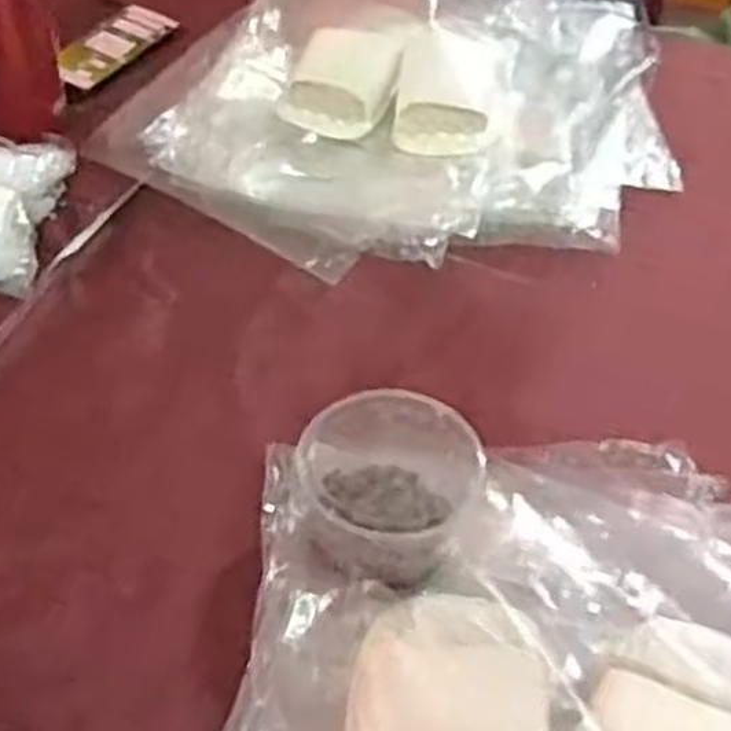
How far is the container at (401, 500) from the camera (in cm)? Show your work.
Opposite edges: (393, 389), (393, 587)
True size ≈ 13.0 cm
Size in the image = 587 - 389 = 198 px
Focal length ≈ 1030 px
Depth = focal length * true size / size in the image = 1030 * 13.0 / 198 = 67.6 cm
